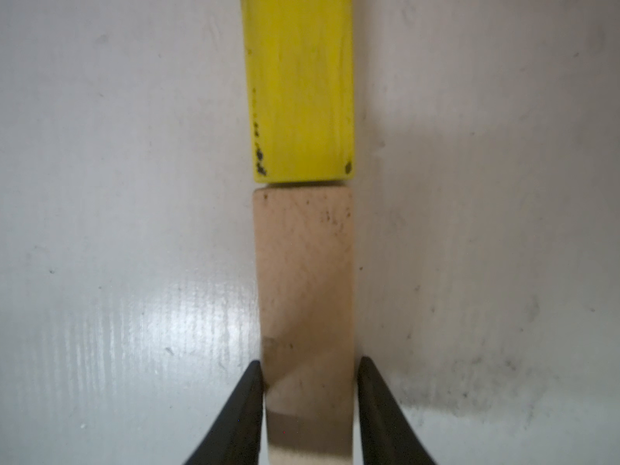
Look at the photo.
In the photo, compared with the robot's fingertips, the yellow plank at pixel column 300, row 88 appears higher.
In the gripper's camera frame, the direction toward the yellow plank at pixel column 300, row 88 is up.
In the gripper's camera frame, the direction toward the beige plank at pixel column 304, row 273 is up.
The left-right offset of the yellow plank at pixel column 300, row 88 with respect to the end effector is 0.001 m to the left.
